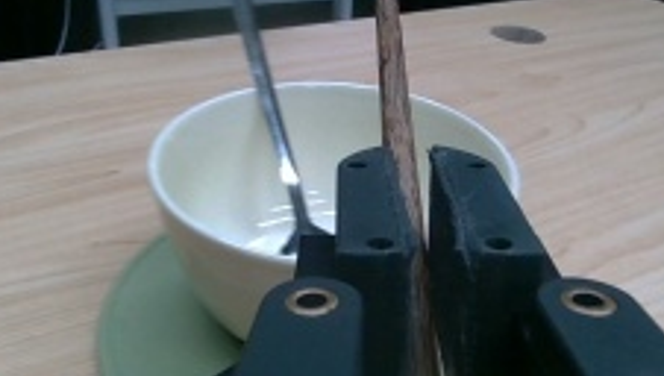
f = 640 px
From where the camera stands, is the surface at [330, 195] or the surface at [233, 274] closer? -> The surface at [233, 274].
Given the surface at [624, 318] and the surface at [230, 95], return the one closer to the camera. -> The surface at [624, 318].
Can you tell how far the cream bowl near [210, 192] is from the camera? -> 242 mm.
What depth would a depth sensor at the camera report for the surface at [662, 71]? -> 506 mm.
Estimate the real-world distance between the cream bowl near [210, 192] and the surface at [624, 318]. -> 192 mm.
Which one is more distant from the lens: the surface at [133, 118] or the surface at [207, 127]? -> The surface at [133, 118].
